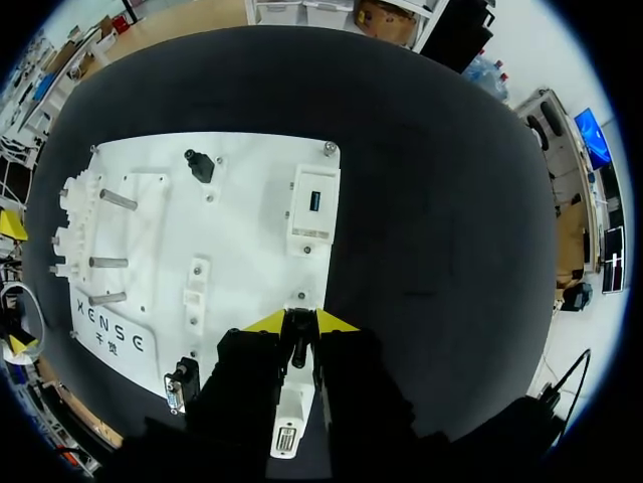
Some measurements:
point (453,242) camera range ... 15.8 centimetres
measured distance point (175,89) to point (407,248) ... 29.1 centimetres
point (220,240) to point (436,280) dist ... 17.2 centimetres
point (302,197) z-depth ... 12.7 centimetres
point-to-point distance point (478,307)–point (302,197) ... 19.4 centimetres
